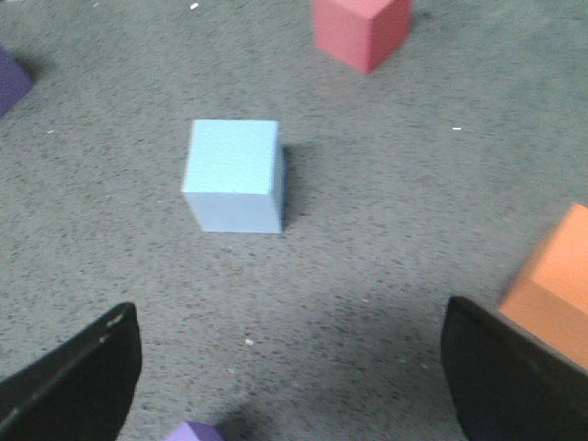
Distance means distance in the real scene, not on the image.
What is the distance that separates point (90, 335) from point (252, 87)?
34.4cm

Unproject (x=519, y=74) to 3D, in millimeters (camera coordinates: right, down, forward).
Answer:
(197, -116, 393)

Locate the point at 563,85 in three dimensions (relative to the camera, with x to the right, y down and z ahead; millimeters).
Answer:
(229, -104, 384)

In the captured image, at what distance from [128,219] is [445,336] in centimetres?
29.3

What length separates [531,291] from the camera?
10.04 inches

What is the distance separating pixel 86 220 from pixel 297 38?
0.252m

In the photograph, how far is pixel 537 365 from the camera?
8.2cm

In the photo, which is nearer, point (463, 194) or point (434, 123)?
point (463, 194)

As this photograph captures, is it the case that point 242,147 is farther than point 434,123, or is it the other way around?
point 434,123

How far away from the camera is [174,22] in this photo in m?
0.459

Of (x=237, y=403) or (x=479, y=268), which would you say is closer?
(x=237, y=403)

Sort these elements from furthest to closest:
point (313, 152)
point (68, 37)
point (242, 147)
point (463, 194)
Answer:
point (68, 37), point (313, 152), point (463, 194), point (242, 147)

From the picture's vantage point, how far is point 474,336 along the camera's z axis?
99mm

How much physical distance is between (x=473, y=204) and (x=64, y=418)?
31.5 centimetres

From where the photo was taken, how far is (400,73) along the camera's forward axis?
0.404m

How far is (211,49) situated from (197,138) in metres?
0.164

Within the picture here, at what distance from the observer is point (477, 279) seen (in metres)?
0.311

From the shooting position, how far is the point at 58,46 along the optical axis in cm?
45.4

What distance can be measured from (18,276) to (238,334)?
174 mm

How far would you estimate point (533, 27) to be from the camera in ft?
1.373

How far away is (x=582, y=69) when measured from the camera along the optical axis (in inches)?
15.37

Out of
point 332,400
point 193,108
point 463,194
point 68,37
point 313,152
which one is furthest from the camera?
point 68,37

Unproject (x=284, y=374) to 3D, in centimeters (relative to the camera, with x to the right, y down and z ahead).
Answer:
(-0.4, 10.6, 29.2)
